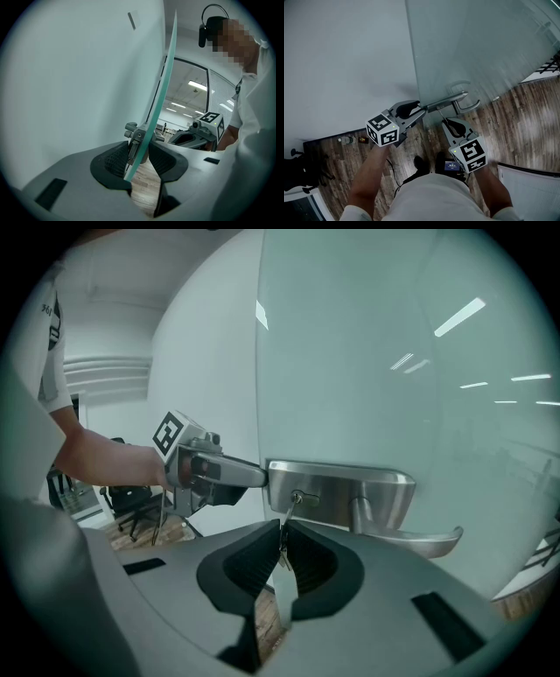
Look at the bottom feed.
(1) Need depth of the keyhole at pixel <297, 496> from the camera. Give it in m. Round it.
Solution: Approximately 0.16m.
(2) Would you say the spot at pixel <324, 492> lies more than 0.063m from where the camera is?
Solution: Yes.
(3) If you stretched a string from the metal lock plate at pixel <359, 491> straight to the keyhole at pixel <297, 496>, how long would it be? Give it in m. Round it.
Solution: Approximately 0.07m.
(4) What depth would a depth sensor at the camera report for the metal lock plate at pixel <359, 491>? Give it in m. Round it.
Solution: Approximately 0.14m.
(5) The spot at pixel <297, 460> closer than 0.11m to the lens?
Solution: No.
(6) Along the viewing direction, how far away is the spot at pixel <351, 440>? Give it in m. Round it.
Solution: Approximately 0.14m.
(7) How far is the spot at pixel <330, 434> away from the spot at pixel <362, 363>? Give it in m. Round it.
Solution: Approximately 0.09m.
